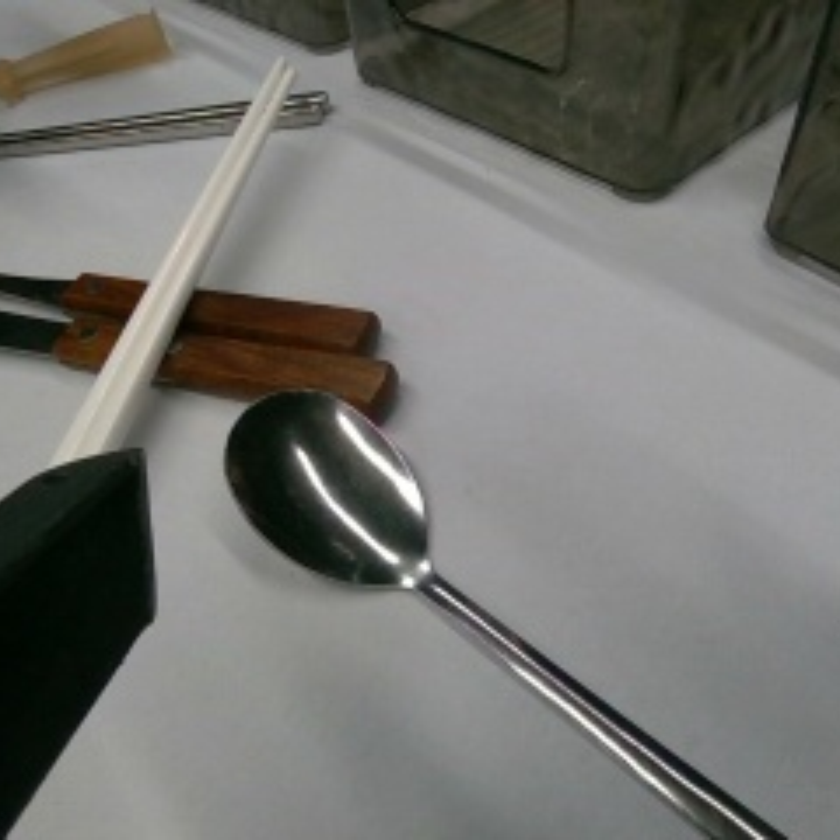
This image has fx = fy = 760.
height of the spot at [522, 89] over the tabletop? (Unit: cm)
It's 2.3 centimeters up.
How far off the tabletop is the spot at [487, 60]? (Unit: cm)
It's 2.8 centimeters up.
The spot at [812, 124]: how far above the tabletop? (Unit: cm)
Its height is 3.7 centimeters.
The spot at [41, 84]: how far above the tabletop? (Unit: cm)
Its height is 0.0 centimeters.
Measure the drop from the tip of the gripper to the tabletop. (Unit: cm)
The drop is 5.0 centimeters.
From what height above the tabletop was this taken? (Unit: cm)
The camera is at 14.0 centimeters.
